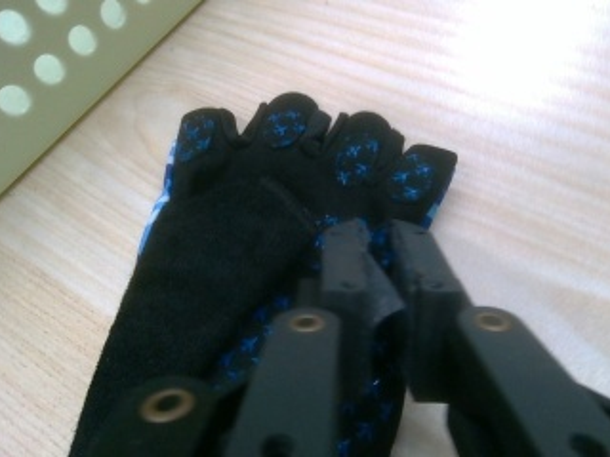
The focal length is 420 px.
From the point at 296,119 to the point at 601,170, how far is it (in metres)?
0.09

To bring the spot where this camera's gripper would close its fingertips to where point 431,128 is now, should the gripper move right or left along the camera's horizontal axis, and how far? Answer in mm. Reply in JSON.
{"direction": "right", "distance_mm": 26}

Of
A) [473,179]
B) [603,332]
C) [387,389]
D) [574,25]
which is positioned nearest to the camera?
[387,389]

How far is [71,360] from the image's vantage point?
122 millimetres

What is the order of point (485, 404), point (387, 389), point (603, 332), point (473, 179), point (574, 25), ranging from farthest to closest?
point (574, 25) → point (473, 179) → point (603, 332) → point (387, 389) → point (485, 404)

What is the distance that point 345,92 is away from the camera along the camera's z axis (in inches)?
5.87

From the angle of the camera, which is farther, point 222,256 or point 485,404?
point 222,256

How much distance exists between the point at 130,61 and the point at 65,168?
0.159 feet

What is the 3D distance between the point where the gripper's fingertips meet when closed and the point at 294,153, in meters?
0.03

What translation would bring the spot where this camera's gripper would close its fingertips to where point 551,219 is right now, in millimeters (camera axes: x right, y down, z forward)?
(55, -9, 5)

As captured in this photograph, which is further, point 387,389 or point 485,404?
point 387,389

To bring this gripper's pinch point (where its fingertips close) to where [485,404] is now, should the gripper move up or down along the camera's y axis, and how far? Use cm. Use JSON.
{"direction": "down", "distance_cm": 1.8}

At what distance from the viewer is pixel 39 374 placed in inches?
4.78

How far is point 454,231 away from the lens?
119mm

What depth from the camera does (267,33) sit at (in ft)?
0.56

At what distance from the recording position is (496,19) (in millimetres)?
154

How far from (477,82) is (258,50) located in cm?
8.5

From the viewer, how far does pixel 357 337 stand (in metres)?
0.07

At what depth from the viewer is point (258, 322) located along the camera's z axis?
0.09 metres

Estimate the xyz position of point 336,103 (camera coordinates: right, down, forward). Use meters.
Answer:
(0.012, -0.045, 0.147)

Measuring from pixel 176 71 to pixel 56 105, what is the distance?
4.4cm

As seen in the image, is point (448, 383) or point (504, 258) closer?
point (448, 383)

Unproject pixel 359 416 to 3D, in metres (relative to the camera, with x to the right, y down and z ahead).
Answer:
(0.011, 0.036, 0.080)

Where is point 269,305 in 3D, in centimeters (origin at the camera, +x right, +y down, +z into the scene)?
(-0.8, 1.7, 9.3)

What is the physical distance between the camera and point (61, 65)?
145mm

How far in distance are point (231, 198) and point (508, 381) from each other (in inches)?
2.92
